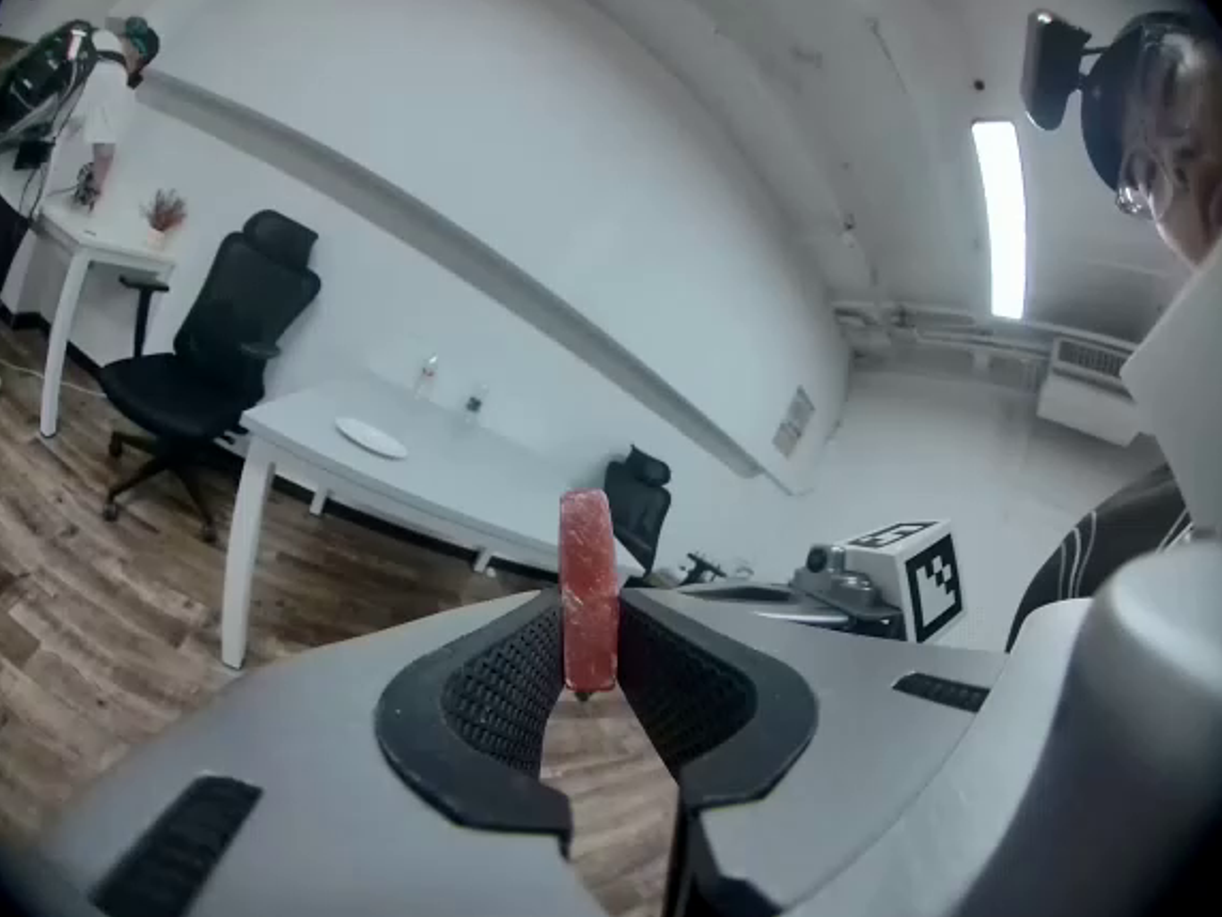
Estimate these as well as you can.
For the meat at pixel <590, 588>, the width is 1.9 cm.
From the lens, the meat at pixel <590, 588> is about 10.2 cm away.
